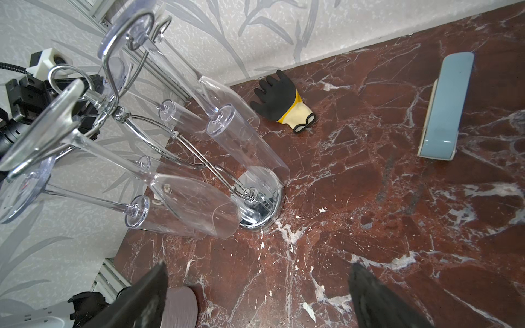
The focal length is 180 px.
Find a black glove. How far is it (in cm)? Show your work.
Position in the image: (283, 107)
Opposite edges: (264, 116), (298, 93)
Span in pixels = sqrt((298 - 264)^2 + (116 - 93)^2) = 41 px
Real span ≈ 10.4 cm
Depth = focal length * real span / span in pixels = 180 * 10.4 / 41 = 45.7 cm
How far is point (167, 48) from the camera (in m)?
0.70
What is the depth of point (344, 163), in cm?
37.0
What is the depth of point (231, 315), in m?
0.37
